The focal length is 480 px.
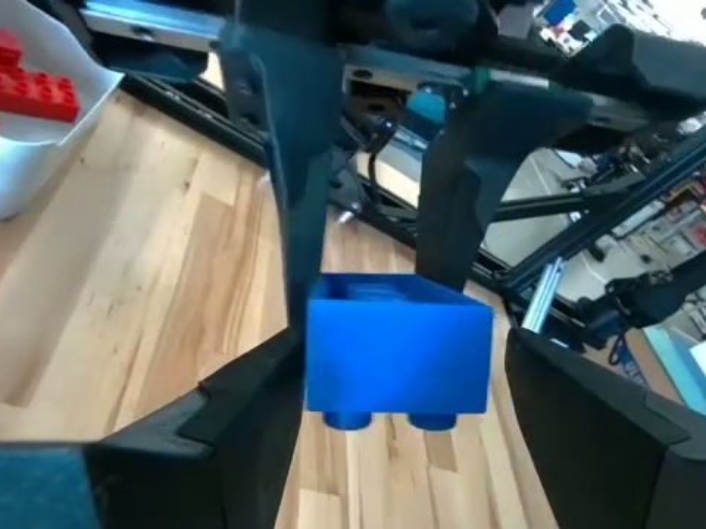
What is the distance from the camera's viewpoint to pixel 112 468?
0.117ft

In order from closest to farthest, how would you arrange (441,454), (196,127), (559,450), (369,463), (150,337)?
1. (559,450)
2. (150,337)
3. (369,463)
4. (441,454)
5. (196,127)

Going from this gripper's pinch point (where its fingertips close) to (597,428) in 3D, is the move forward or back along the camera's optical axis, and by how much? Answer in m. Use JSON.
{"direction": "back", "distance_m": 0.036}

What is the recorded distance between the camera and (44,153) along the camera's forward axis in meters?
0.30

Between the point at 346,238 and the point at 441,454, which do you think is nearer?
the point at 441,454

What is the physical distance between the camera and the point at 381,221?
627 millimetres

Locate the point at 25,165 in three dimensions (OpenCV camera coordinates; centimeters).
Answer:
(-19.7, -6.0, 29.3)

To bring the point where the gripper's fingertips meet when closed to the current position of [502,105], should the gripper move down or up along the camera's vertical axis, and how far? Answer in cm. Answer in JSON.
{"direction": "up", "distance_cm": 7.5}

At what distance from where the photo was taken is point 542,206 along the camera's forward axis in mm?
627

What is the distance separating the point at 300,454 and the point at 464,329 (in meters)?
0.31

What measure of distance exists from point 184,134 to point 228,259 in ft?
0.53

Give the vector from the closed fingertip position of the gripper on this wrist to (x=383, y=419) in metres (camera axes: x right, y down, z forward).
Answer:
(0.013, 0.122, 0.326)

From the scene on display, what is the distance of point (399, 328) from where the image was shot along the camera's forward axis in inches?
3.48

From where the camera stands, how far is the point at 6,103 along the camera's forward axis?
0.38 metres

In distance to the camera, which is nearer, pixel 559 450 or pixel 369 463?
pixel 559 450

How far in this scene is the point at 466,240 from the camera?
0.16m

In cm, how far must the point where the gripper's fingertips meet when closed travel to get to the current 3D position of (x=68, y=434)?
25.7

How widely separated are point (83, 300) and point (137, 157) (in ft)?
0.55

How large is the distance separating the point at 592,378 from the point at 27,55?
49.8 cm

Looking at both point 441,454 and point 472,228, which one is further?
point 441,454

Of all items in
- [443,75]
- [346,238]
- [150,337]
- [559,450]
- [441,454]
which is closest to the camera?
[559,450]

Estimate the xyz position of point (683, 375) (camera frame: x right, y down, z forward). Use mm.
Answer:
(1741, 585, 2412)

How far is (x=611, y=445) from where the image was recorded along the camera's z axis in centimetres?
6.9

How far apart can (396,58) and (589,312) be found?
0.84 m

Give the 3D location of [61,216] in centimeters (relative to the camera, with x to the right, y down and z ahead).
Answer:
(-21.6, -3.5, 35.9)

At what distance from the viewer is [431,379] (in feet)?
0.29

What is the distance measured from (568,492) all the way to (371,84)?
0.436ft
